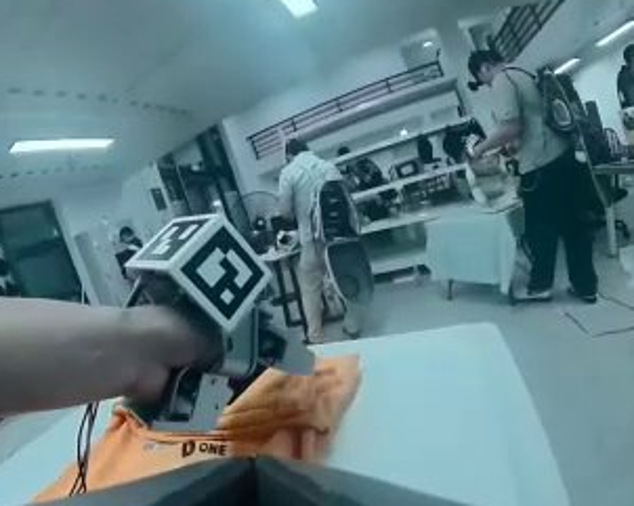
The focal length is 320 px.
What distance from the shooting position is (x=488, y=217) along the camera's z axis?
2.107 meters

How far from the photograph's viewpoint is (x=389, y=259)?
3.666 metres

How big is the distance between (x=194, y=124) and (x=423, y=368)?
476.3cm

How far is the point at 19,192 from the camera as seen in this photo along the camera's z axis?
3.195m

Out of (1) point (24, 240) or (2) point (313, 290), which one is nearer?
(2) point (313, 290)

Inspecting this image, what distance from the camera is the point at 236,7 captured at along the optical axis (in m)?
2.377

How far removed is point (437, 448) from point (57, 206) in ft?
17.556

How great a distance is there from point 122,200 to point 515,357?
558.3 centimetres

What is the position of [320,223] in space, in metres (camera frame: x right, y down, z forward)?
(0.022, -0.187, 2.031)

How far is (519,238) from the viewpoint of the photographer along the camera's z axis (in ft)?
6.758

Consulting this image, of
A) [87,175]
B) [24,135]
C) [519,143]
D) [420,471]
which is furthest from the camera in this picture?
[87,175]

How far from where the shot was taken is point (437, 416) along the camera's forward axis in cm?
31.3

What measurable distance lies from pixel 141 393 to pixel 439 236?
98.83 inches

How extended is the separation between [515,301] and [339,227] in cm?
139.3

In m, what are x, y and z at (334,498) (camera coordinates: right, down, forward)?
(0.008, 0.071, 0.077)

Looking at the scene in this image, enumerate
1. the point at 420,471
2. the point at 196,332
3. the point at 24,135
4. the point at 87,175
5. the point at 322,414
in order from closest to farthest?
the point at 196,332 → the point at 420,471 → the point at 322,414 → the point at 24,135 → the point at 87,175

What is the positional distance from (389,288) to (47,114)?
377.7cm

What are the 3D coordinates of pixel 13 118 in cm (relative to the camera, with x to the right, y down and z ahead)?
(-274.3, -141.5, 208.9)

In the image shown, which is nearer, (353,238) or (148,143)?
(353,238)

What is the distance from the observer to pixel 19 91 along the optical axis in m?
1.853

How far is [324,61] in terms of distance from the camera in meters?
3.880

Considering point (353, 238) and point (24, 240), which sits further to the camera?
point (24, 240)

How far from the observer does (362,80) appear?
8.660m
